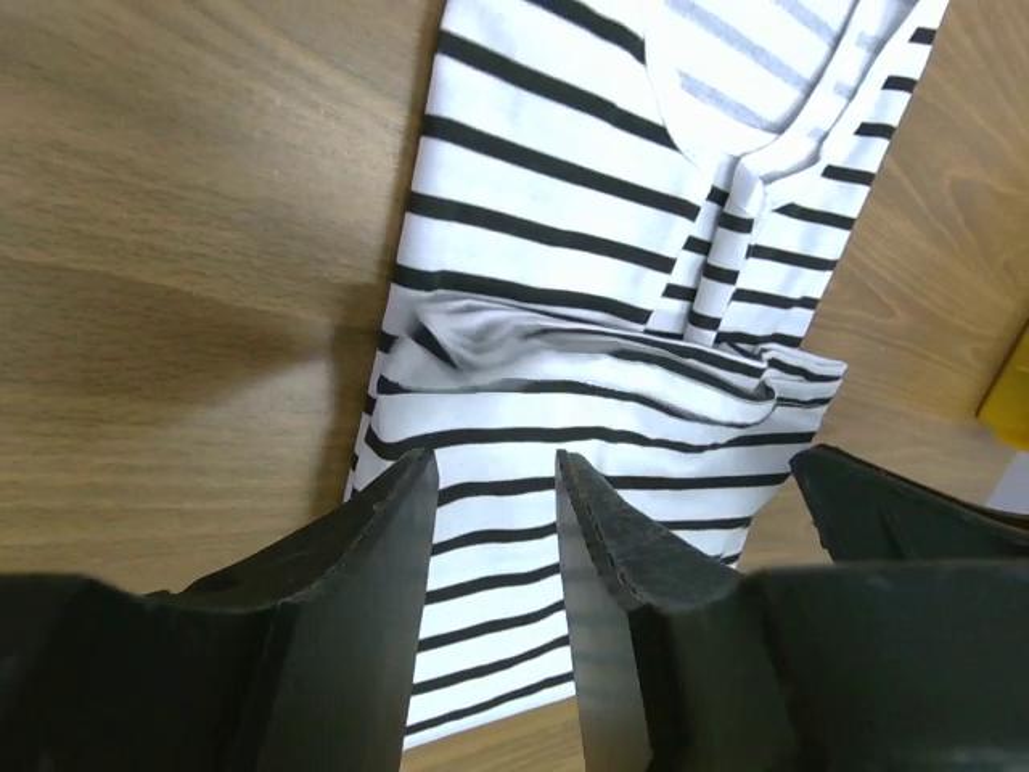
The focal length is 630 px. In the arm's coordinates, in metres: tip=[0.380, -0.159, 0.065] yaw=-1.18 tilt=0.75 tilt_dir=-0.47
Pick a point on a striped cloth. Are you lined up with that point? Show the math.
Striped cloth: pixel (645, 172)
Spot straight below the gripper: (420, 406)
Gap right in the picture: about 0.083 m
Gap up in the picture: about 0.058 m
Picture right, in the arm's axes = (cos(yaw), sin(yaw)) = (cos(-1.18), sin(-1.18)) = (0.381, -0.925)
Picture up, in the arm's axes = (-sin(yaw), cos(yaw)) = (0.925, 0.381)
Move = gap right * picture right + gap up * picture up = 0.083 * (0.381, -0.925) + 0.058 * (0.925, 0.381) = (0.085, -0.055) m
Goal = tip + move = (0.380, -0.159) + (0.085, -0.055) = (0.465, -0.214) m
Distance to move = sqrt(0.085^2 + (-0.055)^2) = 0.101 m
Lined up (within 0.02 m)? 0.101 >= 0.02, so no
